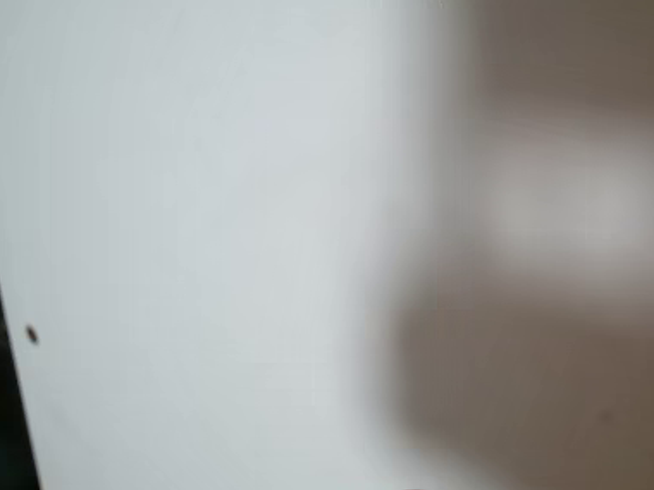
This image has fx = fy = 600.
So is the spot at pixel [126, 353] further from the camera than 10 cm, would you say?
yes

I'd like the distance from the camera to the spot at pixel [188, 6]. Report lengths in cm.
11.7 cm

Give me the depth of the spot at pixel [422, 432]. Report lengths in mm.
121 mm

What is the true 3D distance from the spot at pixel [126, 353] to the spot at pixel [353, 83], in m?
0.126 m

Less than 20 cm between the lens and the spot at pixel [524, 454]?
yes

